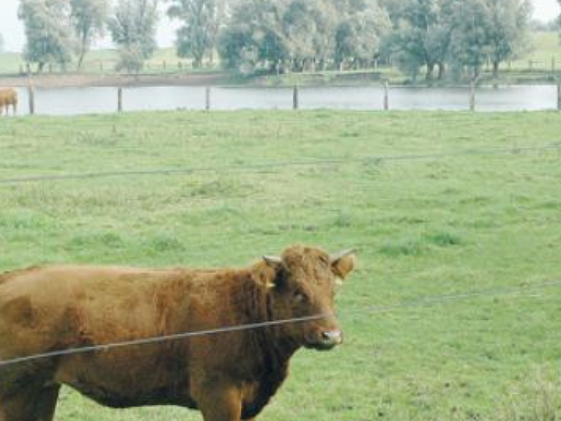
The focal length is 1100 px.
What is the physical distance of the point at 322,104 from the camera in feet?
175

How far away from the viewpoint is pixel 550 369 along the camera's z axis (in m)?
10.9

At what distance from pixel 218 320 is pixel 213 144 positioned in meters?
20.5

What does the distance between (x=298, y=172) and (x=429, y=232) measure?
264 inches

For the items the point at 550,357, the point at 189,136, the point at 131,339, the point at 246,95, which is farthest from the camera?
the point at 246,95

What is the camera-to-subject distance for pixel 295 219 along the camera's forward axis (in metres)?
18.6

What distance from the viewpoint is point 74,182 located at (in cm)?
2214

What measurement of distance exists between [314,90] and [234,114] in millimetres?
39623

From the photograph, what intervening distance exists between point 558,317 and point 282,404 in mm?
4238

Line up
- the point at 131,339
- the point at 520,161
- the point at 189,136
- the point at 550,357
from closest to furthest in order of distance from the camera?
the point at 131,339 < the point at 550,357 < the point at 520,161 < the point at 189,136

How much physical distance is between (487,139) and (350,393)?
60.9 ft

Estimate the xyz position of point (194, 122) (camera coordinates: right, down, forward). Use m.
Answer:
(-2.70, -2.77, 34.49)

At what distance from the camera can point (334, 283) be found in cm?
762

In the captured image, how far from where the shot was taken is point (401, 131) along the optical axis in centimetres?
3042

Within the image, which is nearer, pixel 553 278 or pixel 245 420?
pixel 245 420

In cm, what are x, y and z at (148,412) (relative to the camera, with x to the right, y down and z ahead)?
(-121, 185, 999)

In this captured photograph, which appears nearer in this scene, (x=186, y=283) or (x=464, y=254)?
(x=186, y=283)

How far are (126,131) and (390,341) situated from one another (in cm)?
2013

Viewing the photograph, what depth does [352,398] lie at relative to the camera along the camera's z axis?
1039cm

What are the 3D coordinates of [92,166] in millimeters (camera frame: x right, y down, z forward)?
(-4150, -973, 24077)

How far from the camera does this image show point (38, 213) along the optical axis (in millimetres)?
18732

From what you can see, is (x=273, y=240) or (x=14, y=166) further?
(x=14, y=166)

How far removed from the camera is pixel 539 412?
29.7 feet
